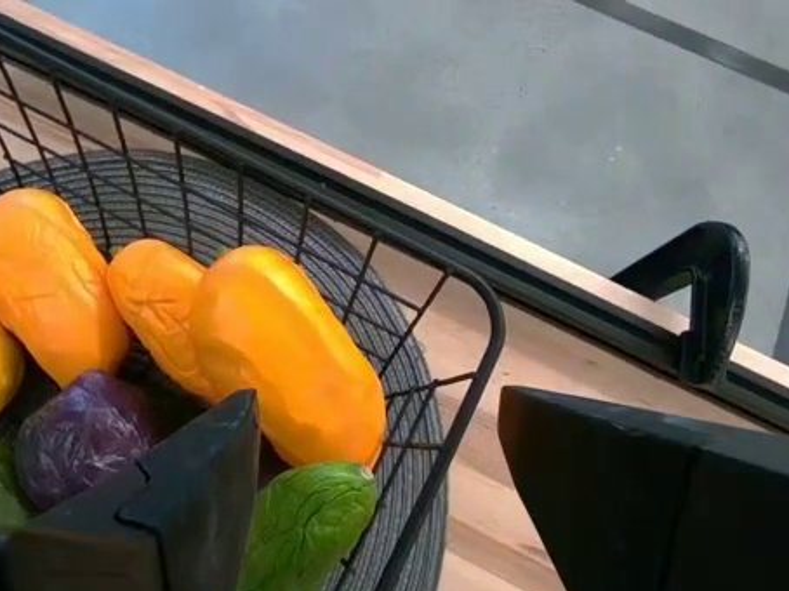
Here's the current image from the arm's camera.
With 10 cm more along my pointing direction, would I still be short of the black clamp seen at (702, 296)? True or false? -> True.
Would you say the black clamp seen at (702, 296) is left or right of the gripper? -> Right.
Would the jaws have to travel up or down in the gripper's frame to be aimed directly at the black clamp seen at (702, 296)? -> Down.
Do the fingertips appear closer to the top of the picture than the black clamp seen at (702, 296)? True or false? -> False.
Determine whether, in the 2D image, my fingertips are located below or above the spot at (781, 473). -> Above.
